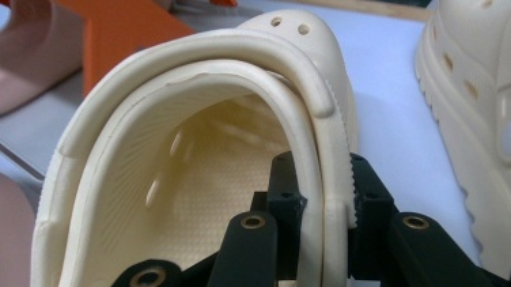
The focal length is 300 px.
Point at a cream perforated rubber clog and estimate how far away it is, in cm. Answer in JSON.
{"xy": [197, 85], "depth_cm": 8.7}
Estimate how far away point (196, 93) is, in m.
0.090
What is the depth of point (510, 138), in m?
0.123
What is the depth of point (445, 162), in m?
0.184
